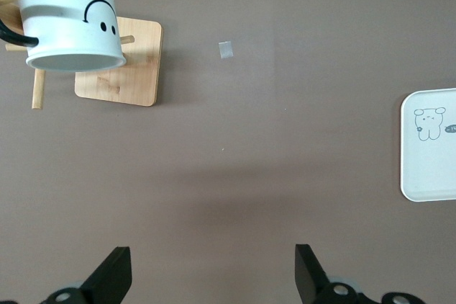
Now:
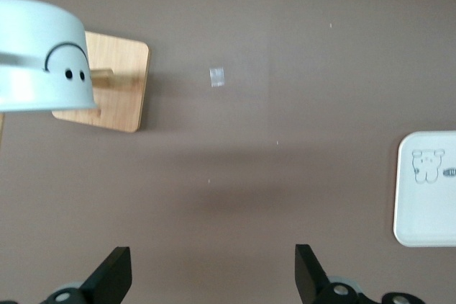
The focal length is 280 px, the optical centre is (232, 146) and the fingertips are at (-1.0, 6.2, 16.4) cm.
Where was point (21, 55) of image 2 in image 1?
[66, 7]
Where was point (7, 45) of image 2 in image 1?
out of view
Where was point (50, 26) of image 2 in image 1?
out of view
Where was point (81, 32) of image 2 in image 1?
out of view
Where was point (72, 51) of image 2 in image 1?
[105, 7]
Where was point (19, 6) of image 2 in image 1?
out of view
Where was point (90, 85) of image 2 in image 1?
[119, 40]
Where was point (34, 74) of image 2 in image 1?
[75, 24]
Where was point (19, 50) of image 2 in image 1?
[64, 3]
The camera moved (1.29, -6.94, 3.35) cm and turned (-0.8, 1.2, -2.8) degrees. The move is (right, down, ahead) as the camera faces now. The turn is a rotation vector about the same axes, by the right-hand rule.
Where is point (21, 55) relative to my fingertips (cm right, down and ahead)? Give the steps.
Match in image 1: (66, 7)
Lens distortion: small
Corrected for the turn = (66, 7) rotated by (0.8, -1.2, 2.8) degrees = (64, -8)
Shift in y = -8 - 55 = -63 px
Pixels from centre = -8 - 146 = -154 px
Depth = (focal length * move down - pixels from centre * move ahead) / shift = (280 * (-6.94) - (-154) * 3.35) / (-63) = (-1943.2 - (-515.9)) / (-63) = -1427.3 / (-63) = 22.7 cm
Right of the camera: about -17.4 cm
Down from the camera: about -7.5 cm
From the fingertips = (right, down, depth) - fingertips = (-17.4, -7.5, 22.7) - (-1.0, 6.2, 16.4) = (-16.4, -13.7, 6.3) cm
Between the fingers? no
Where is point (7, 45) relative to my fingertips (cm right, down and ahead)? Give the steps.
Match in image 1: out of view, so can't triangulate
Depth by eye: about 21.8 cm
Right of the camera: about -17.7 cm
Down from the camera: about -7.9 cm
From the fingertips = (right, down, depth) - fingertips = (-17.7, -7.9, 21.8) - (-1.0, 6.2, 16.4) = (-16.7, -14.1, 5.4) cm
Between the fingers? no
